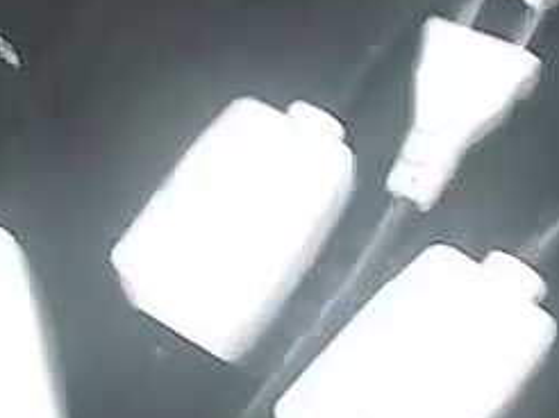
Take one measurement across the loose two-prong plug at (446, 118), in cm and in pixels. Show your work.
True size ≈ 3.7 cm
Opposite edges: (406, 196), (489, 37)
Size in pixels = √((489 − 406)² + (196 − 37)²) = 179 px
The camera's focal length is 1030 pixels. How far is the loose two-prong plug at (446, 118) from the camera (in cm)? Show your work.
Depth = focal length × true size / size in pixels = 1030 × 3.7 / 179 = 21.3 cm
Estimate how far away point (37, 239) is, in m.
0.234
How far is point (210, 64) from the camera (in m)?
0.240
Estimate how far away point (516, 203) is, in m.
0.214
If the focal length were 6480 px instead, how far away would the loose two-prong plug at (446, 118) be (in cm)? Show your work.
Depth = focal length × true size / size in pixels = 6480 × 3.7 / 179 = 133.9 cm
